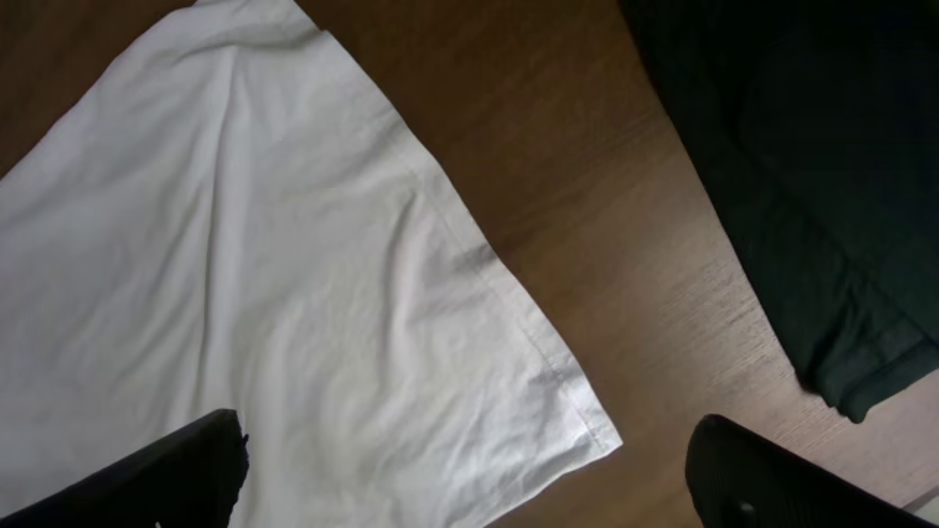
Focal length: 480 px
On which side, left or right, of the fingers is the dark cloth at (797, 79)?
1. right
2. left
1
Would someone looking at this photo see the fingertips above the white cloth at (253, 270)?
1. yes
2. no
2
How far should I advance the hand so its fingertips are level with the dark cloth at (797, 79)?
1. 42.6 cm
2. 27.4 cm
2
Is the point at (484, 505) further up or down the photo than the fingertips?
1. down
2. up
1
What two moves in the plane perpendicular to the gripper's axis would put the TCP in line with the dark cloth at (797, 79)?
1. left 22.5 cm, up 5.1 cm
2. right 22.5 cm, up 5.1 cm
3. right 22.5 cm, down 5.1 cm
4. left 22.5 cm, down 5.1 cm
2
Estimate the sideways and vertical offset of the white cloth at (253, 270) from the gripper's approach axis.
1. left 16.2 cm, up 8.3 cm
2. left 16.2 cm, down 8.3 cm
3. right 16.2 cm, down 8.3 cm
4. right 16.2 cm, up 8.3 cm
2
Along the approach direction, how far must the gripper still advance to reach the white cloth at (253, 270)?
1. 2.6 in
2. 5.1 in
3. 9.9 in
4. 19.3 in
3
